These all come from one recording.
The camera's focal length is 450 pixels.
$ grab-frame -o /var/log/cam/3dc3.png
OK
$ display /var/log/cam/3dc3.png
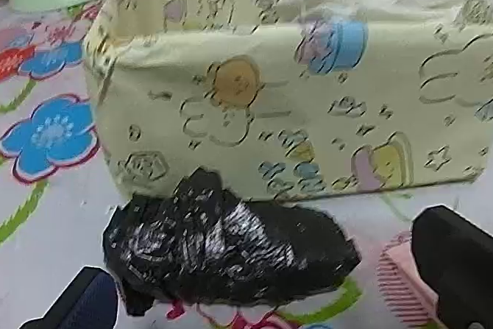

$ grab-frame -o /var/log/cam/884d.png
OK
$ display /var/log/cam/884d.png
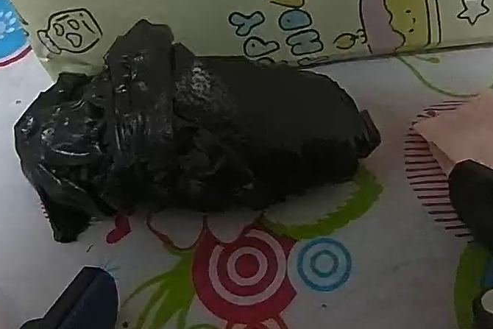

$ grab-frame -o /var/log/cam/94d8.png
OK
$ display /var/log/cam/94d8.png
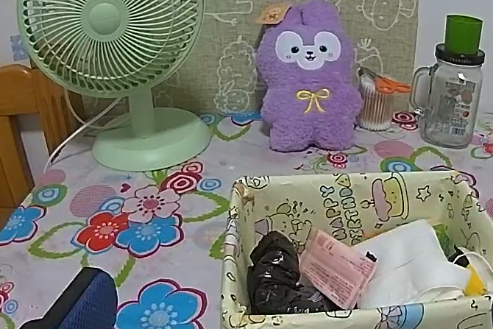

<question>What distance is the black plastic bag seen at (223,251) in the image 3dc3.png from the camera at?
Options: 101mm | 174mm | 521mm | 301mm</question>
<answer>174mm</answer>
